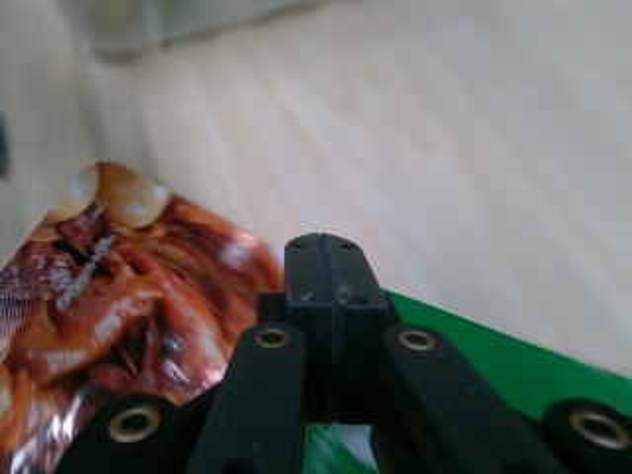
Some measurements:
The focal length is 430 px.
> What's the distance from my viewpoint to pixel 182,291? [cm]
approximately 12.7 centimetres
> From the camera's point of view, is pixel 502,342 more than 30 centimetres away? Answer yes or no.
no
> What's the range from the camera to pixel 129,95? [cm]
approximately 16.9 centimetres
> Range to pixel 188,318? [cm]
approximately 12.3 centimetres
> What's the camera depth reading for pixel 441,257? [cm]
approximately 14.1 centimetres
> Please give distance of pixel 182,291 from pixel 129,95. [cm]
approximately 9.3 centimetres
